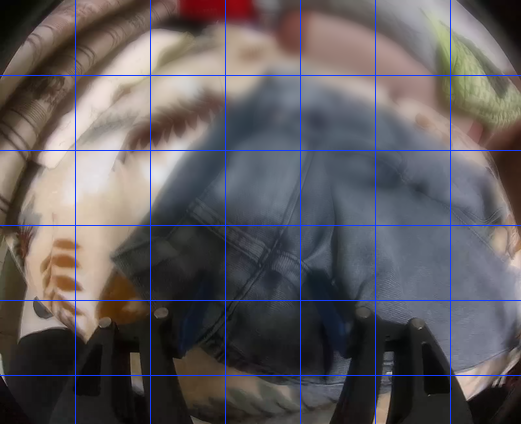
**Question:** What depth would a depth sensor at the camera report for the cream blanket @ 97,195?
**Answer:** 5.4 inches

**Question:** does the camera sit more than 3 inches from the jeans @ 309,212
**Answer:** yes

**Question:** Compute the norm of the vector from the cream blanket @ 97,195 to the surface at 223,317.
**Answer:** 6.0 inches

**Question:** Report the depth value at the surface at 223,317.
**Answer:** 4.0 inches

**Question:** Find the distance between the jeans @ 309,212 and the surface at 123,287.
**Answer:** 5.3 inches

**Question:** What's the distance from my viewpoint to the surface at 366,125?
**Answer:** 6.8 inches

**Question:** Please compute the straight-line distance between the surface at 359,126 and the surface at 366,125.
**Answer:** 0.5 inches

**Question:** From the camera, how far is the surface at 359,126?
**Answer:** 6.7 inches

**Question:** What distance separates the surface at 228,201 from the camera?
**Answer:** 4.9 inches

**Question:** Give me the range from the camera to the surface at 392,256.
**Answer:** 4.5 inches

